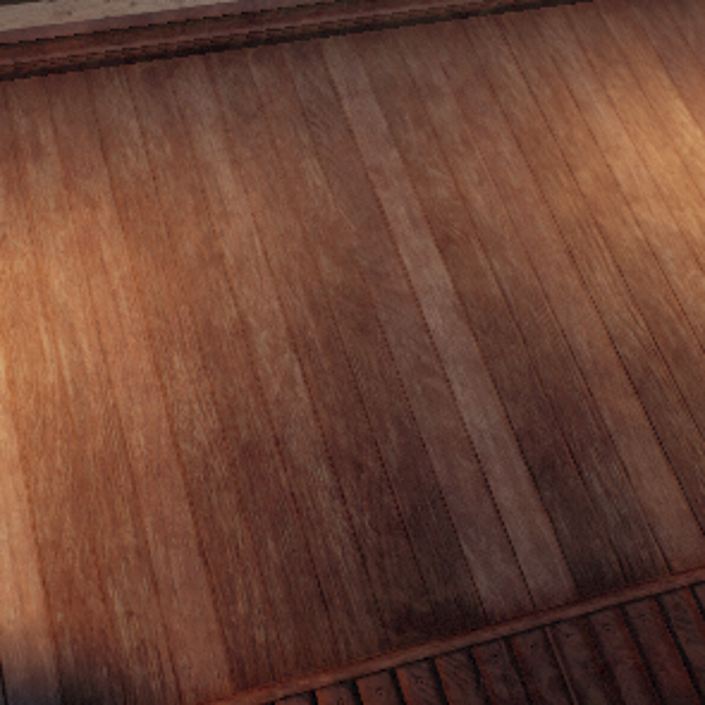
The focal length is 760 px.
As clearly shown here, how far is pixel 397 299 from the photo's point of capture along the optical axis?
11.6 feet

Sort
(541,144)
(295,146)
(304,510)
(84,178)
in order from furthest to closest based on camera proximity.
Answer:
(541,144) → (295,146) → (84,178) → (304,510)

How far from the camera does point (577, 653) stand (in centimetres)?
310

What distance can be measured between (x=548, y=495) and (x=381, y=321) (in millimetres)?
984

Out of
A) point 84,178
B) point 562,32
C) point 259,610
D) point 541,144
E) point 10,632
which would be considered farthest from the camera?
point 562,32

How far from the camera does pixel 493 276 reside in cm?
371

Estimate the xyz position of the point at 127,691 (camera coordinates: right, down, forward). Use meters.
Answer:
(-0.80, 1.21, 2.62)

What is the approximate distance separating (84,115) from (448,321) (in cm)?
194

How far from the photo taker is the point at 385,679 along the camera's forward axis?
2.86m

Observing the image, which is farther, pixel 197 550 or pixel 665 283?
pixel 665 283

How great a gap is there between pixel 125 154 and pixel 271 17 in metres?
1.10

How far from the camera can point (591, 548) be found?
3323mm

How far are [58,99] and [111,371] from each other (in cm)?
142

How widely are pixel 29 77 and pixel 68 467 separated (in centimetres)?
194

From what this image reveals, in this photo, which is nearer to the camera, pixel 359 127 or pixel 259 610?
pixel 259 610

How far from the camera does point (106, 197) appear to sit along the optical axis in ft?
10.9

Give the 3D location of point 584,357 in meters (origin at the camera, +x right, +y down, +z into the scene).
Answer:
(0.97, 0.02, 3.67)

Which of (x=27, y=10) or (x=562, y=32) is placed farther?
(x=562, y=32)

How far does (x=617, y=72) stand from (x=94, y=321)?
306 cm

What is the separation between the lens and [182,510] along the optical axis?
2909mm

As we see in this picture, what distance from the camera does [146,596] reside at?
108 inches

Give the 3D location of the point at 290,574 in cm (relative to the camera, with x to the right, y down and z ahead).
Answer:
(-25, 85, 294)

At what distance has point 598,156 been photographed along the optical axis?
163 inches
